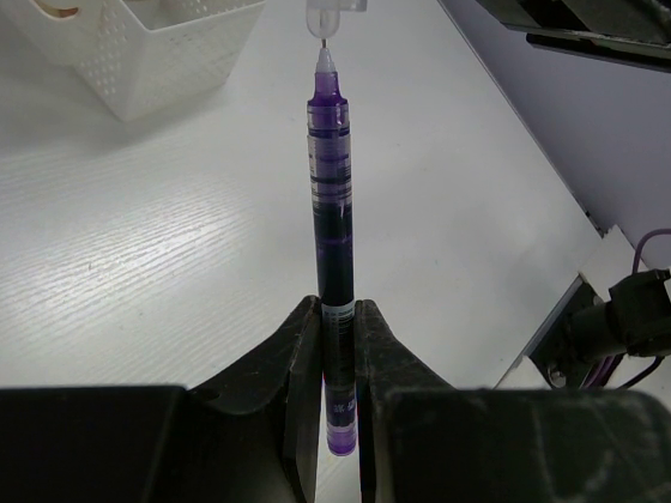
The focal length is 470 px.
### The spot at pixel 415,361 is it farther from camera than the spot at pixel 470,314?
Nope

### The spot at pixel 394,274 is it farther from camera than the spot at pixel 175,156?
Yep

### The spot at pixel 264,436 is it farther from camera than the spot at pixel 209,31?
Nope

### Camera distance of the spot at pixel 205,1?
About 414 millimetres

